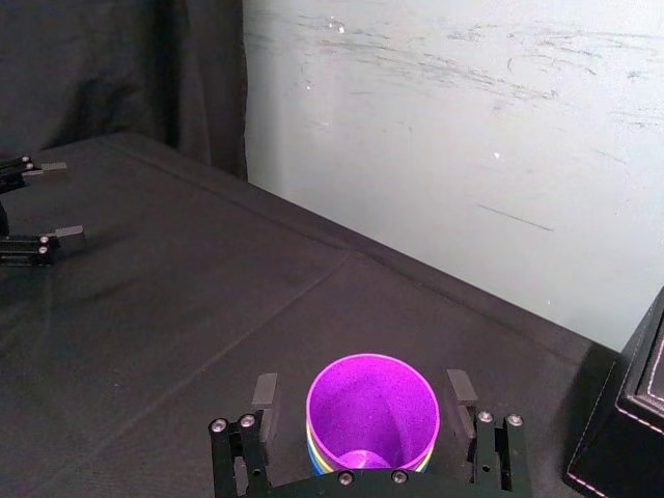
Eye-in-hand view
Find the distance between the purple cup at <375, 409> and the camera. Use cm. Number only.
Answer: 25.7
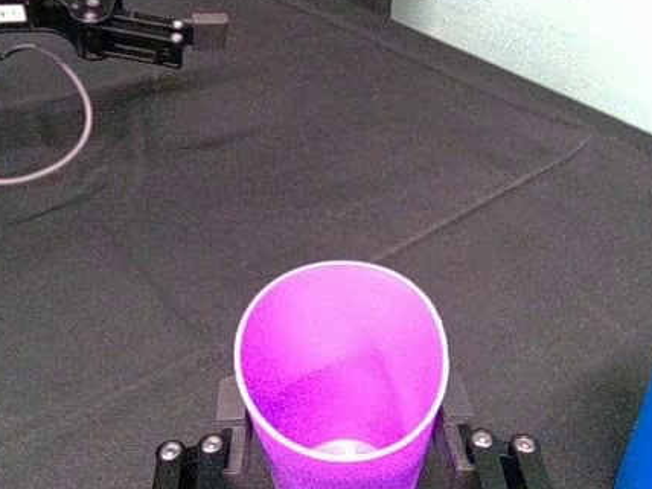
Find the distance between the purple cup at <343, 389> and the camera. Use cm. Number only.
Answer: 20.3
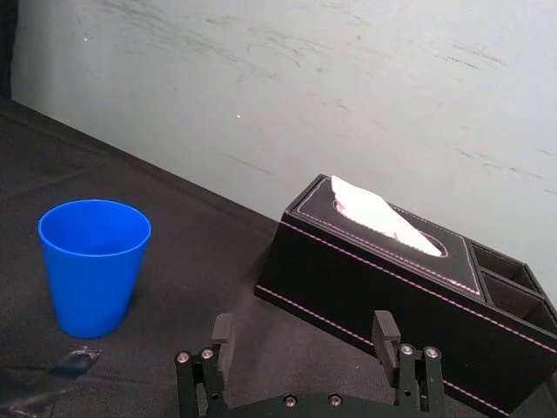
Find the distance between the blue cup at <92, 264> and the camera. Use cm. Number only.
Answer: 19.6
